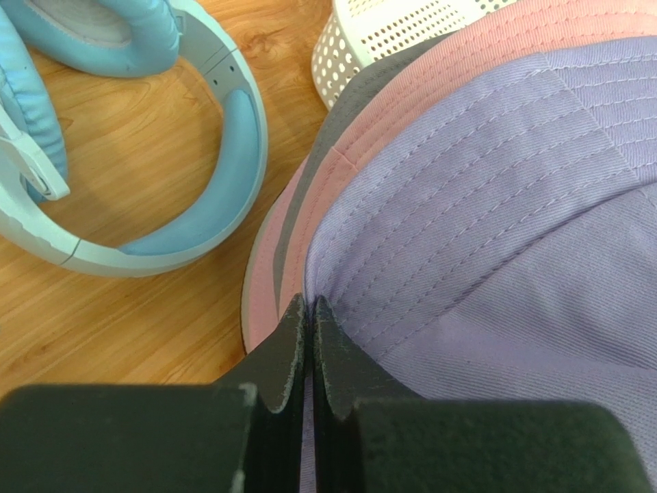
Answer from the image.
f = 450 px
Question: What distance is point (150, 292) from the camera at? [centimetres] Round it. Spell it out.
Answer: Twenty-eight centimetres

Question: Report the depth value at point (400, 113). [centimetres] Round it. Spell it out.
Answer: Sixteen centimetres

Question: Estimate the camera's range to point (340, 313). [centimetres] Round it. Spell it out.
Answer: Fourteen centimetres

